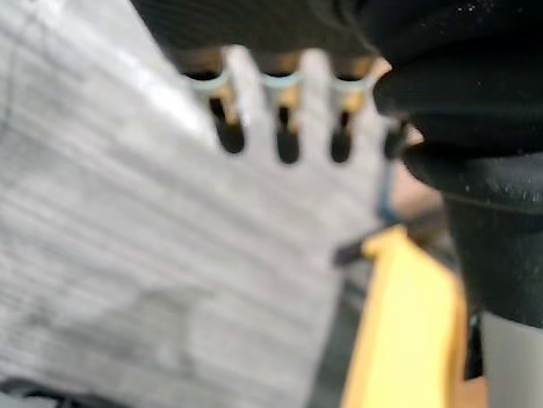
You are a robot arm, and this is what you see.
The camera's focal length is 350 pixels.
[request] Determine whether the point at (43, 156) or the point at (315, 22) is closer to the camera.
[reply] the point at (315, 22)
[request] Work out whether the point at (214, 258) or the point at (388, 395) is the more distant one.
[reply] the point at (214, 258)
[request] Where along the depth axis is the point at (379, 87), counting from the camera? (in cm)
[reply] 7.2 cm
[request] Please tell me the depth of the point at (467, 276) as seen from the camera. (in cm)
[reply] 6.9 cm
